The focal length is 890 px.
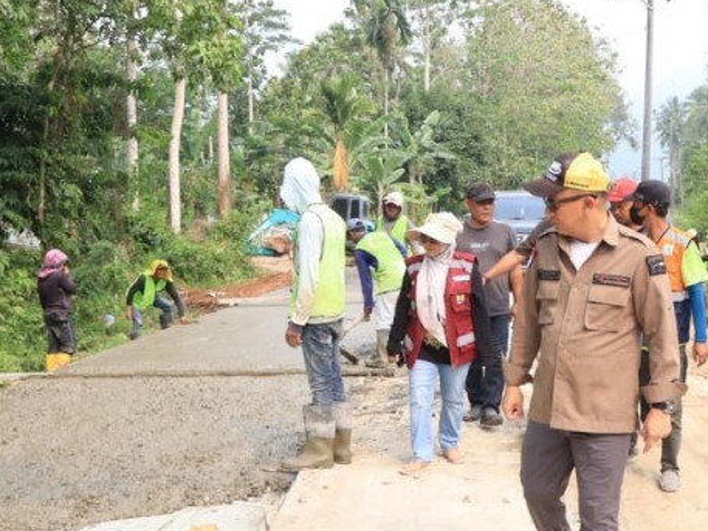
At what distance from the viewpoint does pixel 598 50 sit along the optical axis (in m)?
56.2

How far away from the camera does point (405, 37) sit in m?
42.7

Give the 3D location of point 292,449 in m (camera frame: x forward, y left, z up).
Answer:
(6.08, 0.42, -1.25)

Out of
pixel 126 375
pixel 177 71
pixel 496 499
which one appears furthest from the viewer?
pixel 177 71

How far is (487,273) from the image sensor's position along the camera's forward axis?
602cm

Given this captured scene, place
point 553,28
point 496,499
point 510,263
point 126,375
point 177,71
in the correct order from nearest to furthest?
point 496,499, point 510,263, point 126,375, point 177,71, point 553,28

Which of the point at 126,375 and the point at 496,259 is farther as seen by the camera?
the point at 126,375

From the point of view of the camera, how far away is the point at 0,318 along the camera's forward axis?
44.3 ft

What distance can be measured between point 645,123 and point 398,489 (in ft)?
62.2

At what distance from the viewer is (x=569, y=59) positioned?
147 ft

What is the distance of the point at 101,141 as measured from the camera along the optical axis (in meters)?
15.8

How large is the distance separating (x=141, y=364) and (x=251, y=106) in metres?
37.5

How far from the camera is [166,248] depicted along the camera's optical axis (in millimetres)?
21937

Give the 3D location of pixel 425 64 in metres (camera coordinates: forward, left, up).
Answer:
(46.43, -3.71, 10.42)

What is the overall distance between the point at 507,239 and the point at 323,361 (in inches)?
66.3

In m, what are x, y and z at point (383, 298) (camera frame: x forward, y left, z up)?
(8.00, -0.27, -0.29)

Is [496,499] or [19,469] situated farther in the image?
[19,469]

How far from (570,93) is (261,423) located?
40.4 meters

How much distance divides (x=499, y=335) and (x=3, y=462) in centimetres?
357

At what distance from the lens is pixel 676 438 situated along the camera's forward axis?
494 centimetres

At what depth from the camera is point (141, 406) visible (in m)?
7.53

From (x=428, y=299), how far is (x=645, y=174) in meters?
19.7

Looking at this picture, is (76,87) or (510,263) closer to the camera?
(510,263)
